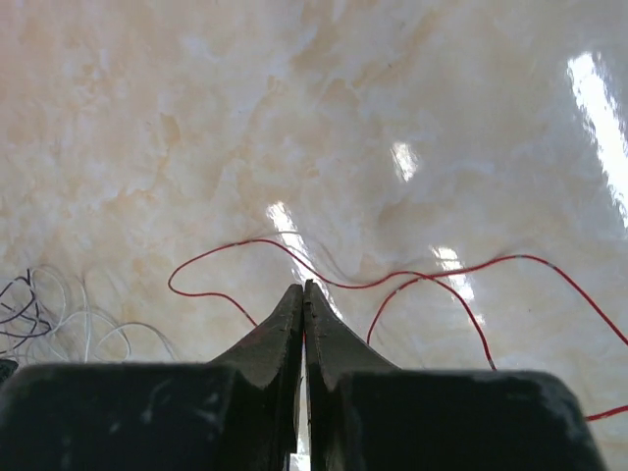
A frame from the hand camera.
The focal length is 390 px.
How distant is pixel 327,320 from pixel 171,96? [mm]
193 millimetres
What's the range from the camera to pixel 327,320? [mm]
104 millimetres
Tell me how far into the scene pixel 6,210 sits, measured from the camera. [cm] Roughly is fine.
34 centimetres
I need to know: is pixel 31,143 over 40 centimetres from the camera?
nope
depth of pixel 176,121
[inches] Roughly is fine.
9 inches
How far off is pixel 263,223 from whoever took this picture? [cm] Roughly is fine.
24 centimetres
